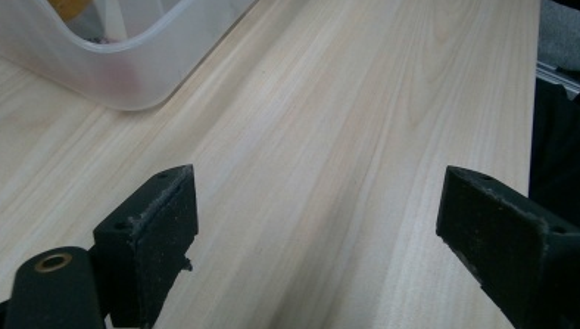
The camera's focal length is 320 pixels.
From the bin @ (124,75), how far is the point at (365,213), in millimeters? No need to be exact. Format: JSON
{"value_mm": 125}
Could you check if the bin @ (124,75) is closer to the camera than 300 millimeters? Format: JSON
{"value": true}
Does the gap between the lens and the point at (40,180) exceed 100 millimeters? Format: JSON
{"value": true}
What's the distance from my viewpoint to the point at (365,213), in millimeters? No need to be exact. Format: JSON
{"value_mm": 156}
Could you estimate how far the point at (18,148) is from the camera, in millimeters? No need to be exact. Format: JSON
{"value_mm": 151}
which one closer to camera, the point at (377,313) or the point at (518,202)? Format: JSON
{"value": "point at (518,202)"}
Say the depth of the point at (457,126). Report lengths in millimeters. No need to be exact. Format: JSON
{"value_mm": 189}
Let me know the depth of the point at (108,295). Report lengths in millimeters. No need to be exact. Format: JSON
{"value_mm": 67}
